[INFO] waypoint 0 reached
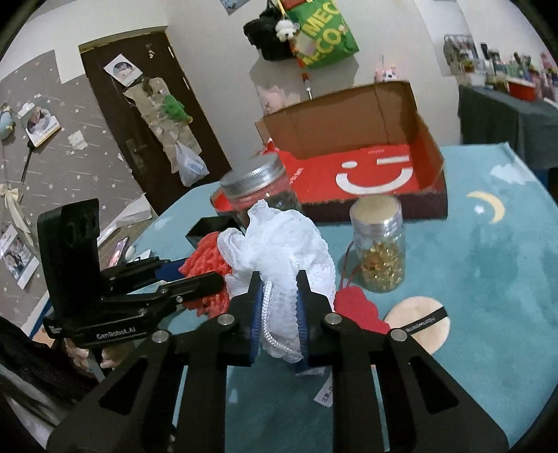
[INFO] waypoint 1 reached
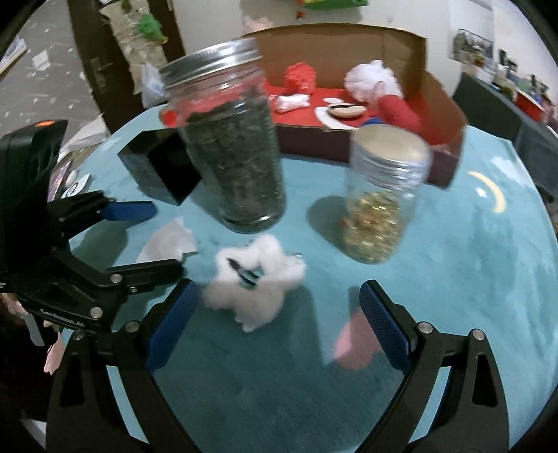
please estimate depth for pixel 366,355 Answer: ~9.5cm
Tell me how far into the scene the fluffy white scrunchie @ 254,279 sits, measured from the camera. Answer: ~13.3cm
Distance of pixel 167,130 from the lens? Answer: ~17.0cm
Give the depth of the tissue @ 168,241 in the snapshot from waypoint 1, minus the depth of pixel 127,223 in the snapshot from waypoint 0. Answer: -89.2cm
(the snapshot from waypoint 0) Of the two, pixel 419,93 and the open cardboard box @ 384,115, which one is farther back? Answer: pixel 419,93
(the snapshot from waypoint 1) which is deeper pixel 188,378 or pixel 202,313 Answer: pixel 202,313
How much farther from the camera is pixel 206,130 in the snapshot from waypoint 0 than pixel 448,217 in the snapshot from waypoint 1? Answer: 147.7cm
